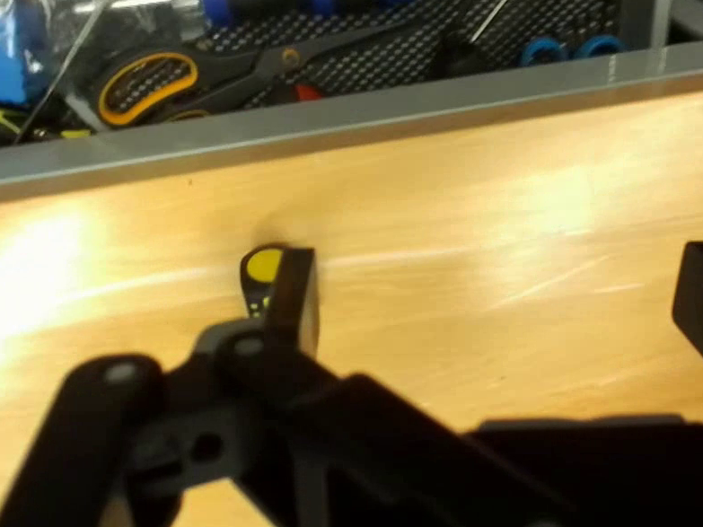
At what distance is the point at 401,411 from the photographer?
0.294 feet

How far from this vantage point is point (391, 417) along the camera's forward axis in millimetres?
89

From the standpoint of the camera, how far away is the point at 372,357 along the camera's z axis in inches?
16.94

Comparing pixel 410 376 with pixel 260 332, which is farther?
pixel 410 376

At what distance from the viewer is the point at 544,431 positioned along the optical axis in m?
0.09

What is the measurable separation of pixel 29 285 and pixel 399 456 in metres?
0.34

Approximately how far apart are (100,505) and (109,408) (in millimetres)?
19

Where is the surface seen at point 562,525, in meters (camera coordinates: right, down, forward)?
(0.022, 0.028, 0.069)

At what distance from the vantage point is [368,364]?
433mm

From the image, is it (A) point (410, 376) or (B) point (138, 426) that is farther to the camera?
(A) point (410, 376)

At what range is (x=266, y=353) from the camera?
11.3 cm

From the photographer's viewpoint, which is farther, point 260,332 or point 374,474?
point 260,332

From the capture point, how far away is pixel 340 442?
0.285 ft

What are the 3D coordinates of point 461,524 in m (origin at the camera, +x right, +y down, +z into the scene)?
(0.012, 0.028, 0.071)

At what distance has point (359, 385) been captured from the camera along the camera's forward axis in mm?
96

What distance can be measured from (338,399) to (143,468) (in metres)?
0.03

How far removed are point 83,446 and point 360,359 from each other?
1.125ft
